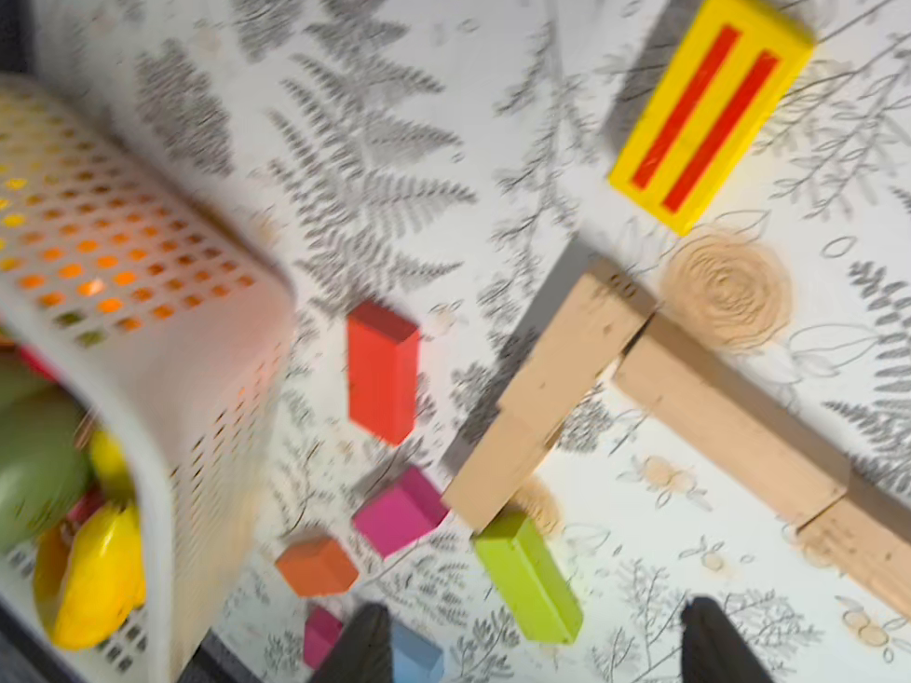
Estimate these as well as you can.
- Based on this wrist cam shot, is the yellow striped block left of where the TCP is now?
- No
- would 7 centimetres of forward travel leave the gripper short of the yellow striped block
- Yes
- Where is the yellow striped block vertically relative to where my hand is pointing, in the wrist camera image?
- 5.3 centimetres up
